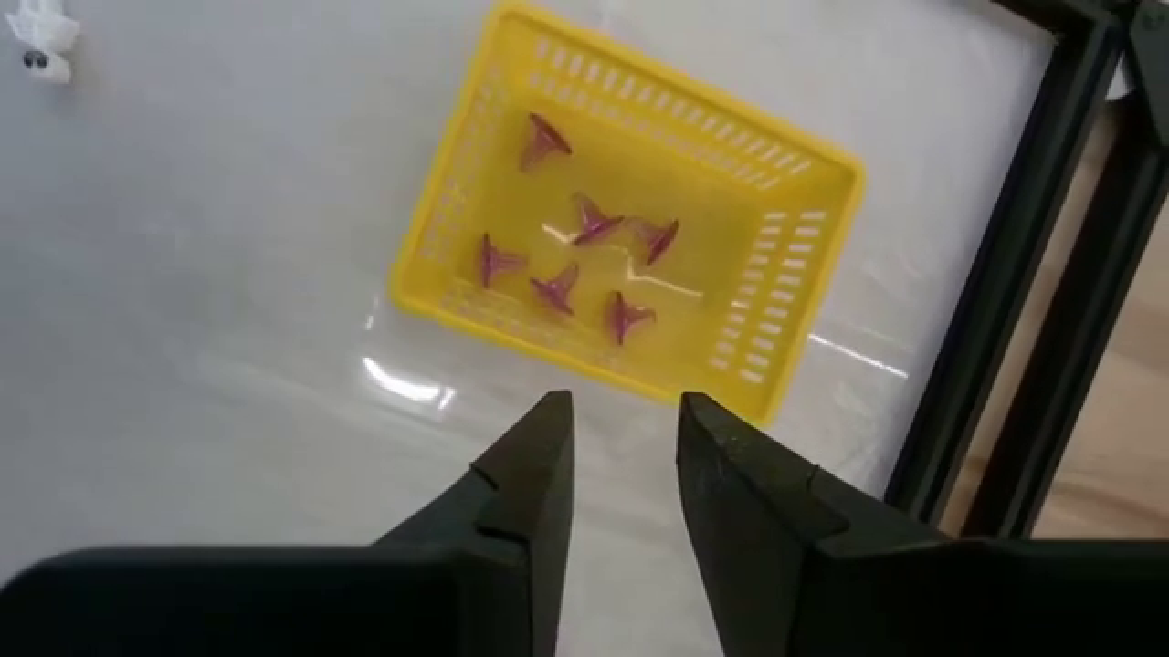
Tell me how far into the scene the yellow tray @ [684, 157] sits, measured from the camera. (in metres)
0.266 metres.
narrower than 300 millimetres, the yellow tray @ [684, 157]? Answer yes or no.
yes
